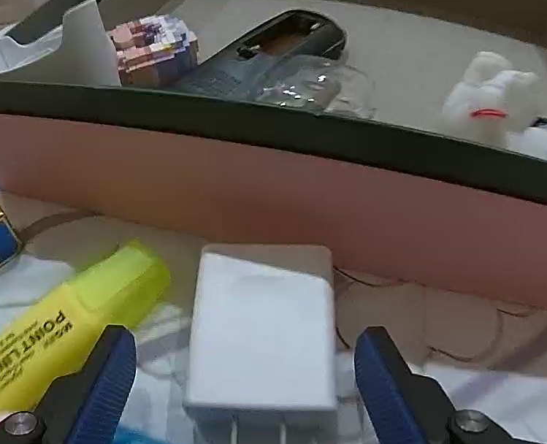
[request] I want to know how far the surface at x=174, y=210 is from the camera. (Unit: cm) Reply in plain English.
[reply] The surface at x=174, y=210 appears at a camera distance of 14.7 cm.
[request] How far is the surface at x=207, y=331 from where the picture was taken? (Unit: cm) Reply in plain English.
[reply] The surface at x=207, y=331 lies at roughly 11.4 cm from the camera.
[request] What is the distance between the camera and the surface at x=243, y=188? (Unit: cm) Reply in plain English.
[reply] From where the picture was taken, the surface at x=243, y=188 is about 13.1 cm away.
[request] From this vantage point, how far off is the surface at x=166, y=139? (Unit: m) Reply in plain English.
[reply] Relative to the camera, the surface at x=166, y=139 sits at a depth of 0.124 m.
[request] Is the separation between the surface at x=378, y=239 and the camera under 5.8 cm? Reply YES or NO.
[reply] NO
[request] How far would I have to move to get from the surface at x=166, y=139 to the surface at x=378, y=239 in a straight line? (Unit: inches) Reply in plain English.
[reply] The surface at x=166, y=139 and the surface at x=378, y=239 are 2.7 in apart.
